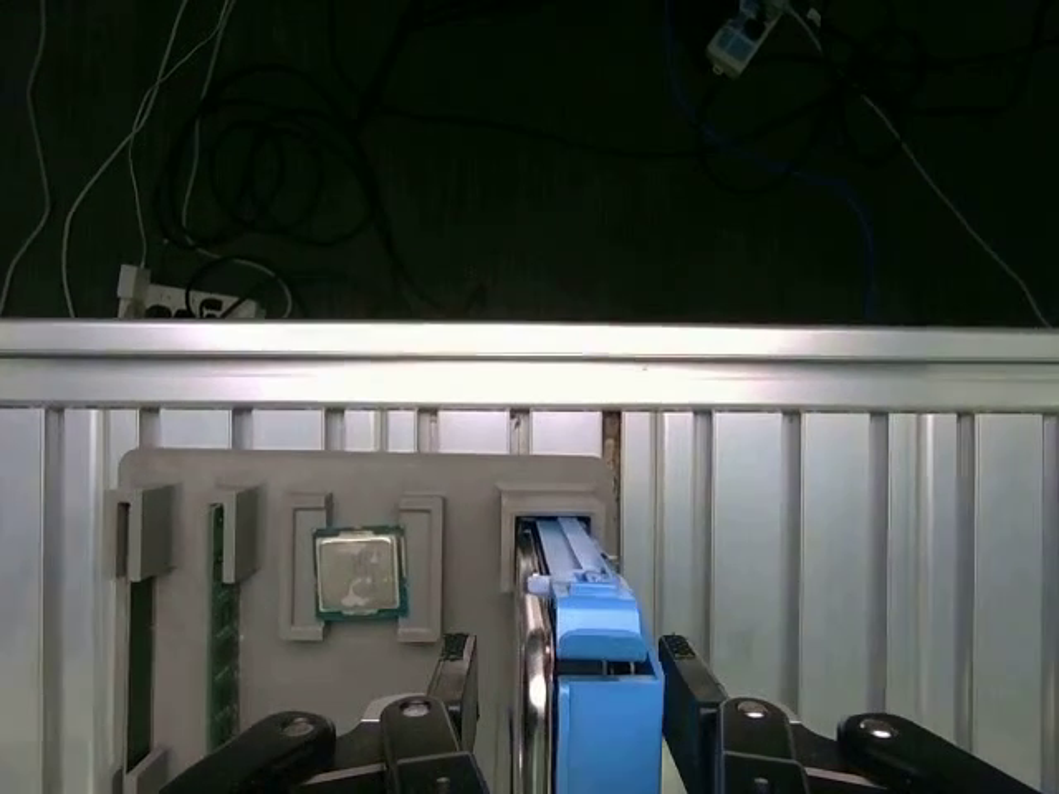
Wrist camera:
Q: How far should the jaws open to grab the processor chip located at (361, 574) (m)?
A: Approx. 0.036 metres
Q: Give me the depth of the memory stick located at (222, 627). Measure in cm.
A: Approx. 25.5 centimetres
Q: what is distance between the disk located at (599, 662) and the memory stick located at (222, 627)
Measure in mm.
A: Approx. 188 millimetres
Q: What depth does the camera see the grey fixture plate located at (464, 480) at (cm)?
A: Approx. 27.5 centimetres
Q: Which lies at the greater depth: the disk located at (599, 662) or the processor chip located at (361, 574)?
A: The processor chip
